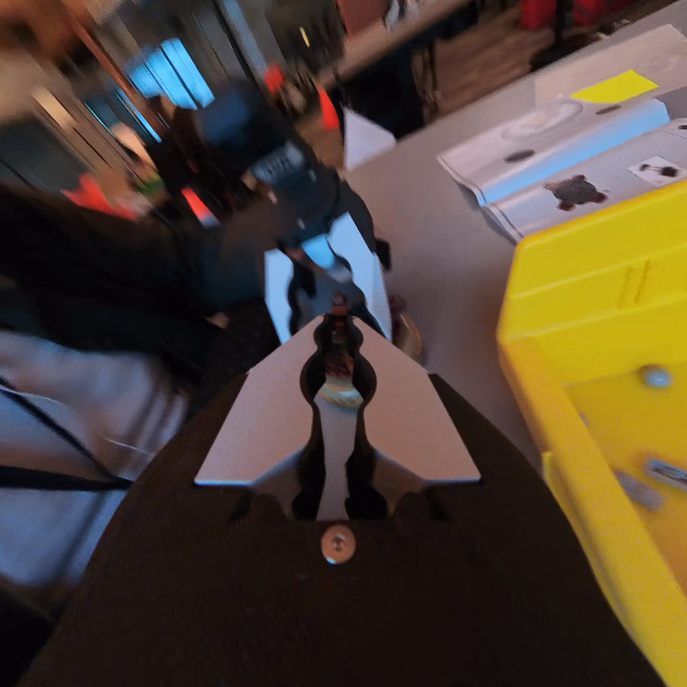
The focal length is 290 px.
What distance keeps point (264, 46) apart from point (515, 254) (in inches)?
249.20

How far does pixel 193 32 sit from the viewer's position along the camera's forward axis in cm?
425.3

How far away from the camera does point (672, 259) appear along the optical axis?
0.386 feet

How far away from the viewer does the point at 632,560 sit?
88mm

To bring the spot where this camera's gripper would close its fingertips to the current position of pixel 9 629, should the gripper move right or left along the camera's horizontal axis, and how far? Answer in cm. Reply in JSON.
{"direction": "left", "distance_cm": 23.6}

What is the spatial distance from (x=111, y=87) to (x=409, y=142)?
6.344 meters

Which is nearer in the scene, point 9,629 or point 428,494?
point 428,494

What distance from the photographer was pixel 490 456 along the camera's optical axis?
69 mm

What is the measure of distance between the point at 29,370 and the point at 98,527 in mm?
154

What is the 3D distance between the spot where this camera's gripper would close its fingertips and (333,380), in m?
0.081

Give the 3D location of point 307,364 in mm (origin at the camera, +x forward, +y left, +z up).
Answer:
(99, 12, -7)

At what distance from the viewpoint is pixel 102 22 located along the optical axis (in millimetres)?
4130

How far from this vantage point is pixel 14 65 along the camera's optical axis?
3968 mm

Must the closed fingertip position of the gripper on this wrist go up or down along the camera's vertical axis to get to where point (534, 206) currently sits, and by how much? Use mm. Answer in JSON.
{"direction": "up", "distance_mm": 118}

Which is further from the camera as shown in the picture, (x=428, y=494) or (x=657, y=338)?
(x=657, y=338)

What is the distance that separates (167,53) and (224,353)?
251.21 inches

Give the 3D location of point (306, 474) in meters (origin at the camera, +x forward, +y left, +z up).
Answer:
(0.072, 0.009, -0.033)

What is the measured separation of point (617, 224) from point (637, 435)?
0.343 ft

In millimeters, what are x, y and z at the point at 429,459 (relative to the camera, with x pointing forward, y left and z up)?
(69, -20, -28)

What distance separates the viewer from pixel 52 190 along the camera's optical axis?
12.482ft

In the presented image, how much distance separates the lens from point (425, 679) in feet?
0.122

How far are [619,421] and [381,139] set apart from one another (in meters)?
1.559

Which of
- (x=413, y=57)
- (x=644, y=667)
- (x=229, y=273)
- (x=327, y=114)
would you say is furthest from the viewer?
(x=327, y=114)

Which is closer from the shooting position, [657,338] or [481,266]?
[657,338]

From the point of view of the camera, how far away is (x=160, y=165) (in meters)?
2.066

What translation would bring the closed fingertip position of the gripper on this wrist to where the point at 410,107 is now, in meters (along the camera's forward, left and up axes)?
(1.240, -0.326, 1.129)

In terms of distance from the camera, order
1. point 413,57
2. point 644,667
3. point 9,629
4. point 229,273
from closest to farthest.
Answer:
1. point 644,667
2. point 9,629
3. point 229,273
4. point 413,57
